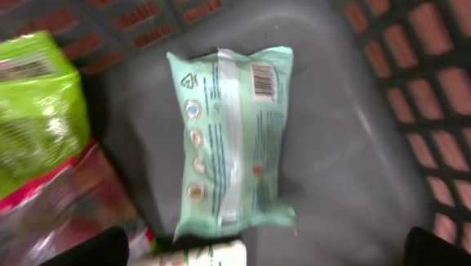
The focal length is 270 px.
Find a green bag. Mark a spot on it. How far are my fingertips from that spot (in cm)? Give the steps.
Where the fingertips would meet: pixel (259, 242), depth: about 9.5 cm
Green bag: pixel (44, 122), depth: about 14.9 cm
Ahead = object depth - fingertip depth = 14.9 - 9.5 = 5.4 cm
Right of the fingertips: about -12.2 cm
Down from the fingertips: about -4.8 cm
Distance = sqrt(ahead^2 + right^2 + down^2) = sqrt(5.4^2 + (-12.2)^2 + (-4.8)^2) = 14.2 cm
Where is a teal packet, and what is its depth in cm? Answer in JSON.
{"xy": [231, 85], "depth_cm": 16.5}
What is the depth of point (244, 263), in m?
0.190
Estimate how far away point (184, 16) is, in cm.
17.4
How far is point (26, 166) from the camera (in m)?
0.152
